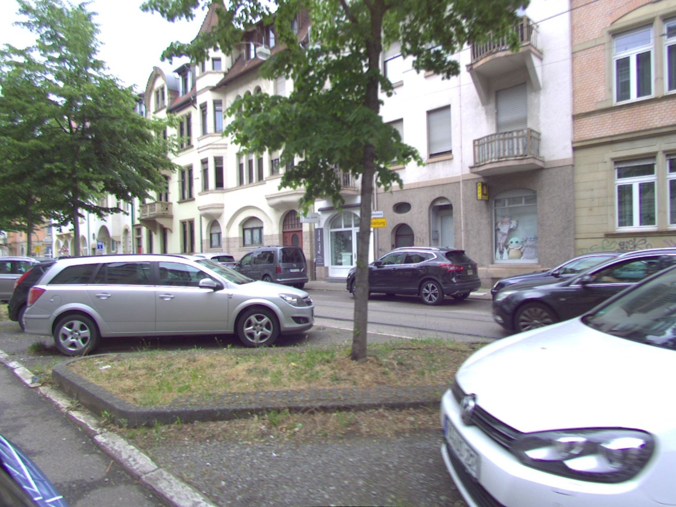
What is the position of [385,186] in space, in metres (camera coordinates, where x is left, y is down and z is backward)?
(-0.56, -0.75, -4.85)

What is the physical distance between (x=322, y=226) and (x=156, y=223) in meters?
19.6

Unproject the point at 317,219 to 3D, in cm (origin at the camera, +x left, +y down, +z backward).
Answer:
(97, -163, -2067)

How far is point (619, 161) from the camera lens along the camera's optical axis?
1222 cm

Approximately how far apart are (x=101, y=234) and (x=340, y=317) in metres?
40.3

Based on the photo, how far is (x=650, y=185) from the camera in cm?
1197

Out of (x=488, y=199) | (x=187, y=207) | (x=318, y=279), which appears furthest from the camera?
(x=187, y=207)

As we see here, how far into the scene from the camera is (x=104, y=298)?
6.39m

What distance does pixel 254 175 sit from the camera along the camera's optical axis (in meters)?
25.0

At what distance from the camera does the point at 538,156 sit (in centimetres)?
1301

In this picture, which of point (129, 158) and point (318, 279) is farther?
point (318, 279)

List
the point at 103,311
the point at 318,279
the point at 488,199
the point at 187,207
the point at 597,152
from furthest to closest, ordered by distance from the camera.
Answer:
the point at 187,207
the point at 318,279
the point at 488,199
the point at 597,152
the point at 103,311

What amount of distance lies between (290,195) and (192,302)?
15.4 meters

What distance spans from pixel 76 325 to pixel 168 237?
27687 millimetres

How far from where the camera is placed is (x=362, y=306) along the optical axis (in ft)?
38.5

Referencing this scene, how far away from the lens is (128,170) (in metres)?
12.5

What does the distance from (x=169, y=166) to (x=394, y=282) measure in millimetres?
8141

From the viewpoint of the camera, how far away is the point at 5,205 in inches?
639

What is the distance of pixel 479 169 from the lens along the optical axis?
45.5ft

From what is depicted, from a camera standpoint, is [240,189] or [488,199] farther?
[240,189]

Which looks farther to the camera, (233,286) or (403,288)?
(403,288)

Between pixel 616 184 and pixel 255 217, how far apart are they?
60.9ft

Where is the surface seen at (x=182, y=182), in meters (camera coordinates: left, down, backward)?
(11.52, -5.12, -31.76)
